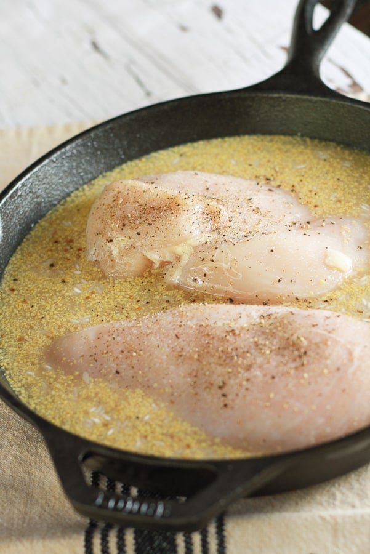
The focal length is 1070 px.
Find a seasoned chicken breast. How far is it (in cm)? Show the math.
Position in the image: (222, 237)
Edges: (89, 218), (365, 257)
Apparent span = √((365 - 89)² + (257 - 218)²) = 279 px
Real span ≈ 18.1 cm
Depth = focal length × real span / apparent span = 1070 × 18.1 / 279 = 69.4 cm
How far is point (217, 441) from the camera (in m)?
0.583
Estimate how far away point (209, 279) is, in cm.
68.4
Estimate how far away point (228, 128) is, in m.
0.820
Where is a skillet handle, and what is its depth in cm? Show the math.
Position in the image: (157, 476)
Edges: (60, 477), (294, 463)
Apparent span = √((294 - 60)² + (477 - 463)²) = 234 px
Real span ≈ 11.8 cm
Depth = focal length × real span / apparent span = 1070 × 11.8 / 234 = 54.0 cm
